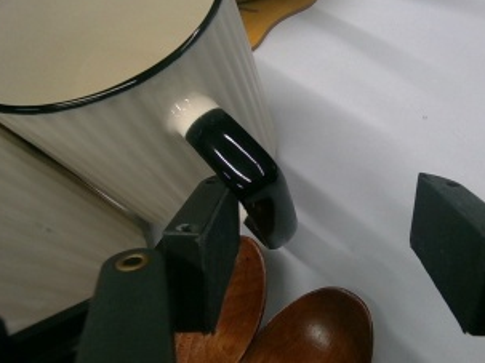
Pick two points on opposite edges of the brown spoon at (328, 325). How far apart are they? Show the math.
True span ≈ 3.9 cm
Opposite edges: (268, 325), (370, 325)
Apparent span = 370 - 268 = 102 px
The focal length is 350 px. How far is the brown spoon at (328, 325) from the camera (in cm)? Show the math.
Depth = focal length · true span / apparent span = 350 · 3.9 / 102 = 13.4 cm
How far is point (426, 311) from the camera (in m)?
0.140
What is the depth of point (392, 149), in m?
0.178
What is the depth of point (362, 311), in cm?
12.7
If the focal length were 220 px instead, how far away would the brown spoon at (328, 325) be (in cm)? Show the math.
Depth = focal length · true span / apparent span = 220 · 3.9 / 102 = 8.4 cm
